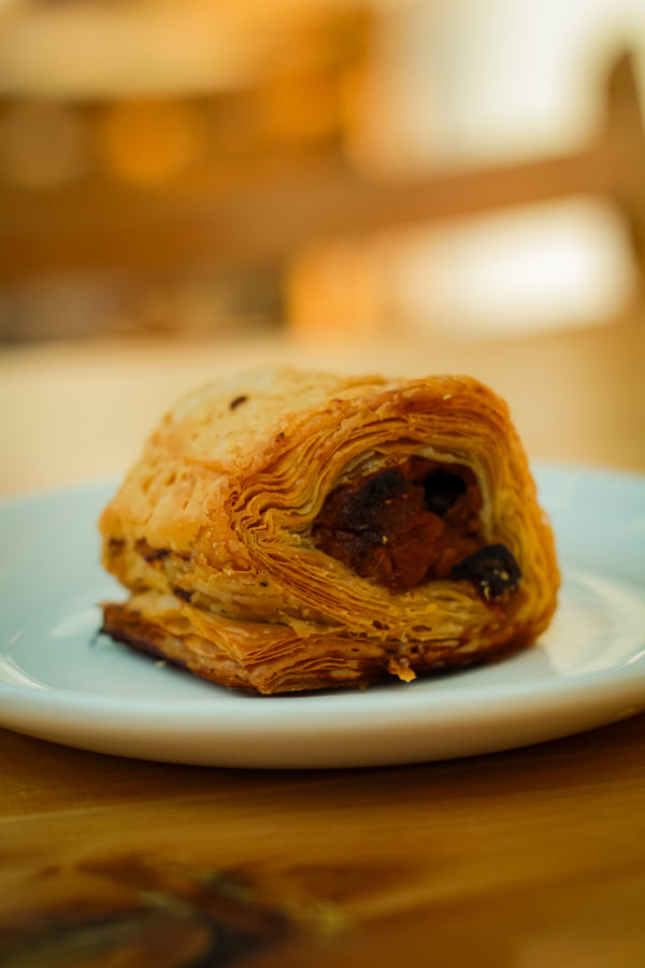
Q1. The black bean at (x=490, y=571) is how far from the camera? I need it in centimeters. Round it.
A1. 30 centimeters

Q2. Could you tell me how far apart the black bean at (x=490, y=571) and the golden brown crust at (x=264, y=546) really are? I need it in centimeters. Round it.
A2. 5 centimeters

Q3. What's the distance from my viewpoint to pixel (x=232, y=614)? I need it in centimeters. Round it.
A3. 29 centimeters

Q4. pixel (x=434, y=580) vs pixel (x=383, y=769), which is further away
A4. pixel (x=434, y=580)

Q5. What distance separates pixel (x=547, y=793) from the camera? I need it in centimeters. Round it.
A5. 23 centimeters

Q6. What's the distance from my viewpoint to the golden brown crust? I need it in centimeters. Round it.
A6. 28 centimeters

